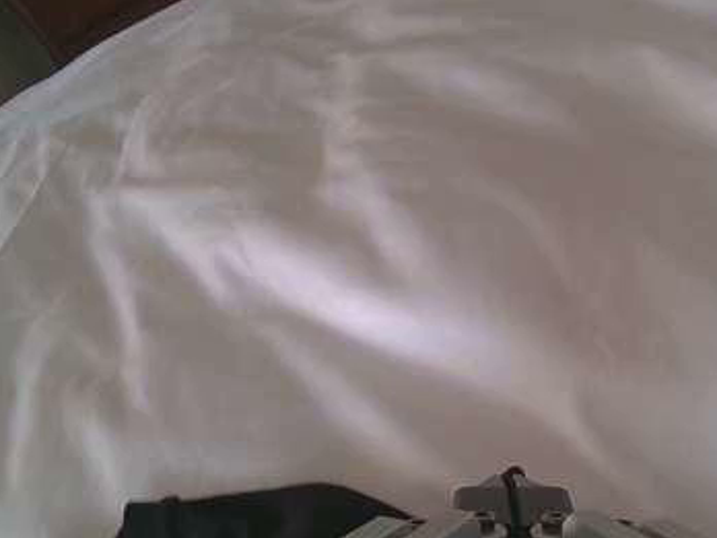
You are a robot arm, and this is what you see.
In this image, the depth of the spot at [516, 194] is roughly 0.422 metres.
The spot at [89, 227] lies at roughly 0.775 metres from the camera.
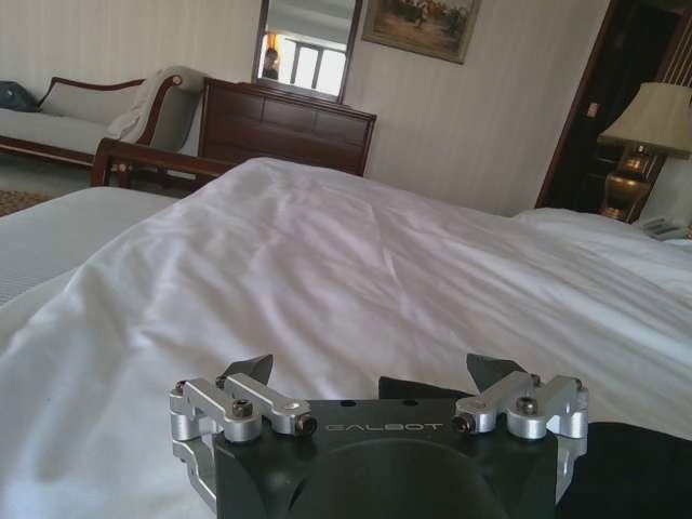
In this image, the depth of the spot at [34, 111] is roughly 2.981 metres.
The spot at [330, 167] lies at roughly 3.012 metres from the camera.
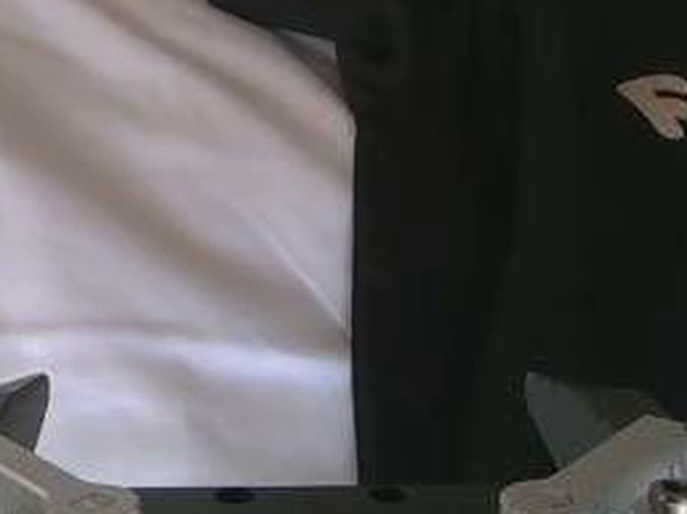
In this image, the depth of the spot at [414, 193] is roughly 0.371 metres.
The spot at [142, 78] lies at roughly 0.407 metres from the camera.
